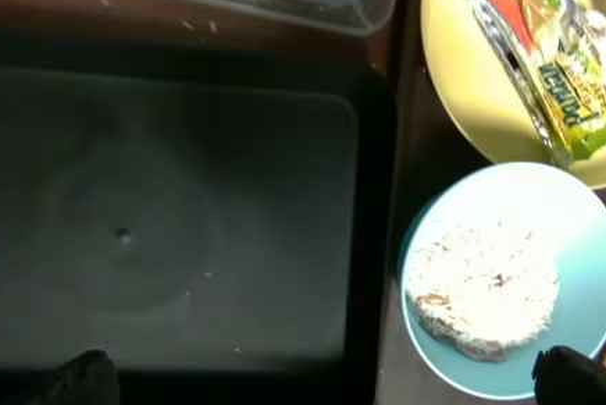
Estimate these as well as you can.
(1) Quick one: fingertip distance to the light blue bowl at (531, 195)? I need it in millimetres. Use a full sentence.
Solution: Measured at the fingertips, my distance to the light blue bowl is 202 mm.
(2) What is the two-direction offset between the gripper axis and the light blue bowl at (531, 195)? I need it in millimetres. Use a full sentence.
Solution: The sideways and vertical offset from the gripper's axis to the light blue bowl at (531, 195) is 118 mm to the right and 31 mm down.
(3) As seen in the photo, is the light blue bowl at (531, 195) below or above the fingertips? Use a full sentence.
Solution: The light blue bowl at (531, 195) appears above the fingertips in the photo.
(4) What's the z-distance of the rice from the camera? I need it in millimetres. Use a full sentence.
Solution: The estimated depth of the rice from the camera is 269 mm.
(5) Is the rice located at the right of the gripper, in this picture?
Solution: Yes.
